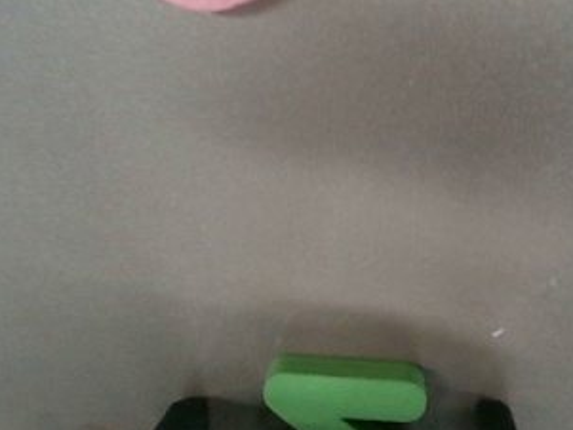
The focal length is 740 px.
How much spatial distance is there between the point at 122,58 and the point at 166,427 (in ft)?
0.235

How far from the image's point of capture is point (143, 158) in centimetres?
14.3

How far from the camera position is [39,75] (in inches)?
5.54

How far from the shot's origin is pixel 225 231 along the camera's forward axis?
14.5 centimetres

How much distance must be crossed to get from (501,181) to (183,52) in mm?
63

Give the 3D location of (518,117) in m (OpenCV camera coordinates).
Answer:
(0.042, -0.018, 0.129)

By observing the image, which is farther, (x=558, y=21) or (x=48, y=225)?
(x=48, y=225)

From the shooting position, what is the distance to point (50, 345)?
15.9cm

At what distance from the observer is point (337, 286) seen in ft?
0.477

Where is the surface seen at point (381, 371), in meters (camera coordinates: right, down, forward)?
(0.019, 0.031, 0.145)

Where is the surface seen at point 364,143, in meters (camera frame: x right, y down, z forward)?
(0.015, -0.013, 0.135)

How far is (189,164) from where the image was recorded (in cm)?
14.2

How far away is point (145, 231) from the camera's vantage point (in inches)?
5.82

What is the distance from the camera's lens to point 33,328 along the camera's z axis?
0.159 metres

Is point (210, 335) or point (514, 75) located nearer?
point (514, 75)

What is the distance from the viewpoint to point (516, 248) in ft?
0.450

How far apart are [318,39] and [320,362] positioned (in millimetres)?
63

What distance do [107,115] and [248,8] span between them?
3.3cm

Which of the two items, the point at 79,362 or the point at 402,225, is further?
the point at 79,362

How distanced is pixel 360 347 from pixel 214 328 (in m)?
0.030

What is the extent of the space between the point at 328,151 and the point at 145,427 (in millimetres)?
73
